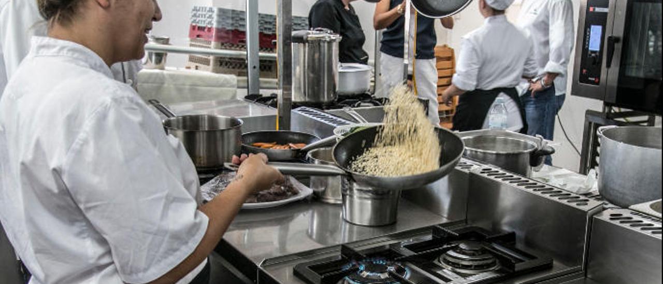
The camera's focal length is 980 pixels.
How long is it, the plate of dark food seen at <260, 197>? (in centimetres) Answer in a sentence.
The object referred to as the plate of dark food seen at <260, 197> is roughly 30.0 cm long.
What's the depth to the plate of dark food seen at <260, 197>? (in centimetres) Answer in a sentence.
Seen from the camera, the plate of dark food seen at <260, 197> lies at a depth of 263.0 cm.
